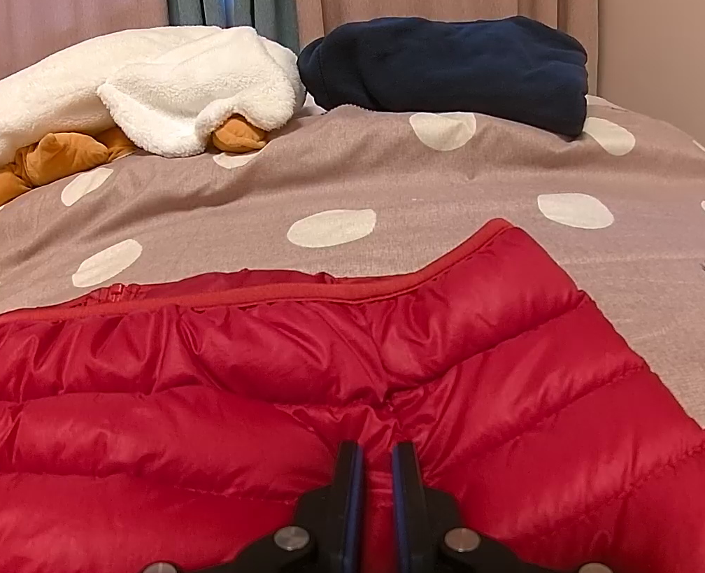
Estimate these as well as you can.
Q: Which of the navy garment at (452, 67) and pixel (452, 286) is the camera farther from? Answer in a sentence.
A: Of the navy garment at (452, 67) and pixel (452, 286), the one sitting further away is the navy garment at (452, 67).
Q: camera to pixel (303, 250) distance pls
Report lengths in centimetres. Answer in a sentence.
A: The distance between the lens and pixel (303, 250) is 31.0 cm.
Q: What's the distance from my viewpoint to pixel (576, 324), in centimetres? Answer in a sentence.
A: Pixel (576, 324) lies at roughly 12.6 cm from the camera.
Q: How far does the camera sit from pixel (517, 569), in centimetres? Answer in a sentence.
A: The distance from the camera to pixel (517, 569) is 5.7 cm.
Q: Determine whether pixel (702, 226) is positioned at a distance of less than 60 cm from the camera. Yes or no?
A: yes
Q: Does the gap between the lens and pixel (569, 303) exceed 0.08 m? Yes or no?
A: yes
